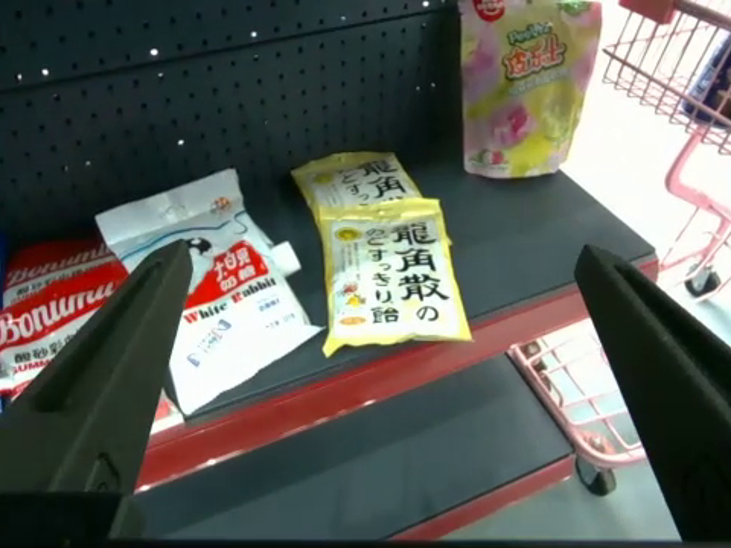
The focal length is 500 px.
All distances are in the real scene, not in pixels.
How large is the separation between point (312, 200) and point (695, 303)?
41.67 inches

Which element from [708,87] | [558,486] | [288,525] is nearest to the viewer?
[708,87]

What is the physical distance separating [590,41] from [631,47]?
0.04 metres

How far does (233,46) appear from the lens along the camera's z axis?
49.9 centimetres

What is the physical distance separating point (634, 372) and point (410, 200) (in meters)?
0.47

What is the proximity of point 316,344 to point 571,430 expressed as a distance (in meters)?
0.54

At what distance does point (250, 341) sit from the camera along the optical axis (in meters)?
0.43

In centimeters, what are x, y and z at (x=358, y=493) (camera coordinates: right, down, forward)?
(-1.1, 32.9, 73.9)

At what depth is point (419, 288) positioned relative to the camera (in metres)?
0.47

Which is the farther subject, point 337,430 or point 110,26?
point 337,430

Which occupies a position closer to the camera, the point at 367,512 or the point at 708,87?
the point at 708,87

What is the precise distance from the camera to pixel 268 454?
0.77m

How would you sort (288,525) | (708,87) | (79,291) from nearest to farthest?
(79,291) < (708,87) < (288,525)

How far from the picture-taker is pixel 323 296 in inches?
18.95

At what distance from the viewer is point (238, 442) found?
41.8 cm

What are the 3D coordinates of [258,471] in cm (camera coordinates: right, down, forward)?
(-16.4, 30.2, 75.3)

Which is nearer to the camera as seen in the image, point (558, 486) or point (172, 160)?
point (172, 160)

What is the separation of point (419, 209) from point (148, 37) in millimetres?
315

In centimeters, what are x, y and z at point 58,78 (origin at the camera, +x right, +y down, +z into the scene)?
(-28.1, -17.9, 45.0)

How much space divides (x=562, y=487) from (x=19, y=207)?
0.90 m

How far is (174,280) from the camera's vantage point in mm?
115

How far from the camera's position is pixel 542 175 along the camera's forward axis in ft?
2.08

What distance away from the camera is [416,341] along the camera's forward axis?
45.0cm
